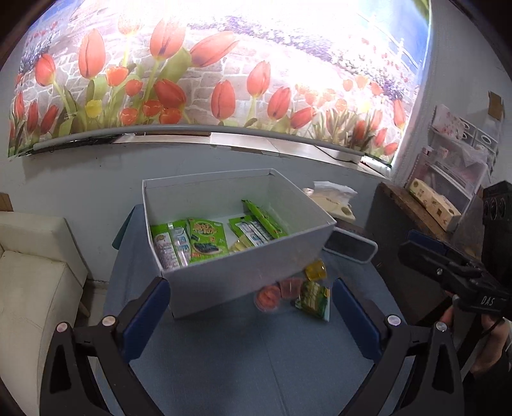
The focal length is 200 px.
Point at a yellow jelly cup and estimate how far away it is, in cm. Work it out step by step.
Position in the image: (316, 269)
Endpoints: (305, 276), (325, 266)
Size in pixels = √((325 − 305)² + (276 − 266)²) = 22 px
Actual size ≈ 4.1 cm
Depth = focal length × actual size ÷ size in pixels = 200 × 4.1 ÷ 22 = 37.3 cm
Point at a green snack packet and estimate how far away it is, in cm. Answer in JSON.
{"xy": [312, 299], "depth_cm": 30.2}
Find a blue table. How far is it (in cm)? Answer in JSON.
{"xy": [223, 358], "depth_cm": 22.0}
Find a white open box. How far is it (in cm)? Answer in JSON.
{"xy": [243, 272], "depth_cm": 25.5}
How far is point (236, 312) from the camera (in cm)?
28.2
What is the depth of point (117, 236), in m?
0.520
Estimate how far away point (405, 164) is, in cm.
64.6
